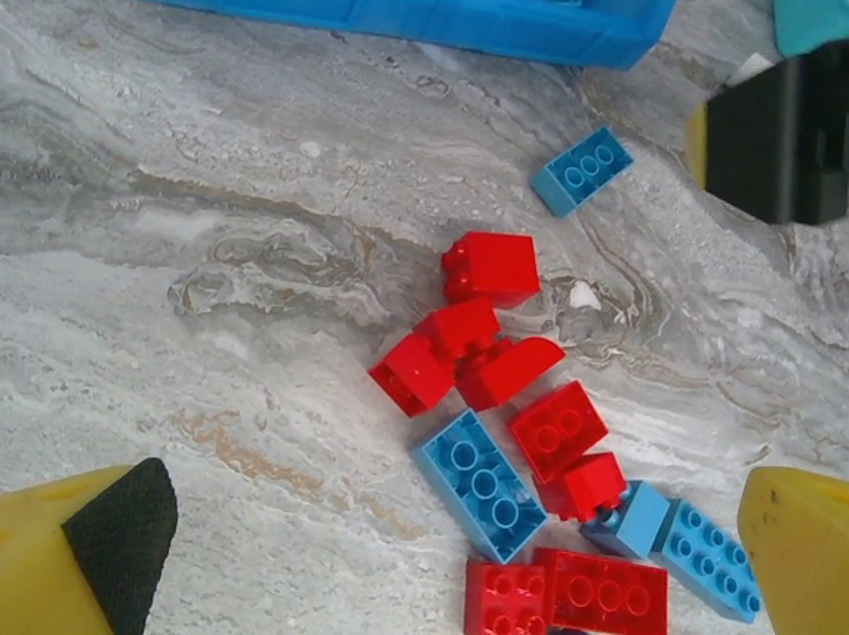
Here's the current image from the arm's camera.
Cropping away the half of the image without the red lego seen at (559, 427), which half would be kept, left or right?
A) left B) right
B) right
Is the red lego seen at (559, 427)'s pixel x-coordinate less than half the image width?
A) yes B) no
B) no
